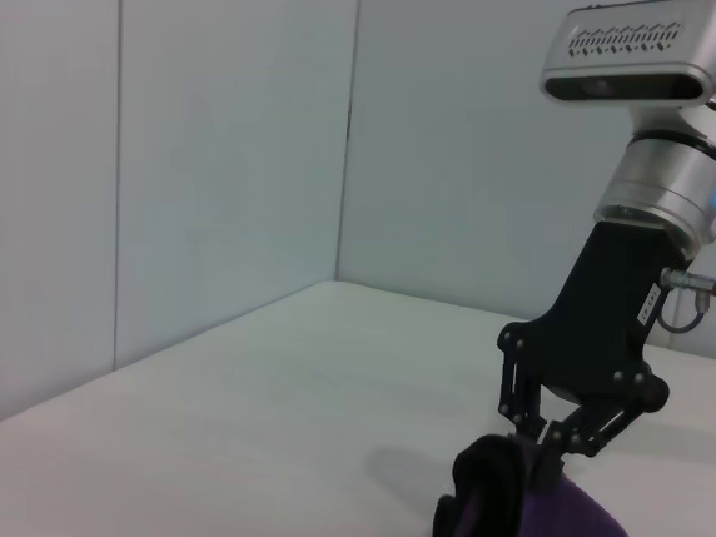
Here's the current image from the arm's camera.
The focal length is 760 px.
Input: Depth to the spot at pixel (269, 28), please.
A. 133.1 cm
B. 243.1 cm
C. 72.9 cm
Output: C. 72.9 cm
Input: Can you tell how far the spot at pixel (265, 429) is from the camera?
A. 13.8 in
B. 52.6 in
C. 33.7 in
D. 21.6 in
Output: D. 21.6 in
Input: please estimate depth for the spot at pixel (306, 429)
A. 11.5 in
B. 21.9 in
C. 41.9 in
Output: B. 21.9 in
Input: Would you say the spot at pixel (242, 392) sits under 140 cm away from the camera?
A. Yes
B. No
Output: A. Yes
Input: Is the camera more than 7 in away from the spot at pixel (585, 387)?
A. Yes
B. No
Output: A. Yes
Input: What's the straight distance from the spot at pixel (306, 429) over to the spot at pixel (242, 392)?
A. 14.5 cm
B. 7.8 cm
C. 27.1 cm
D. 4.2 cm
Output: B. 7.8 cm
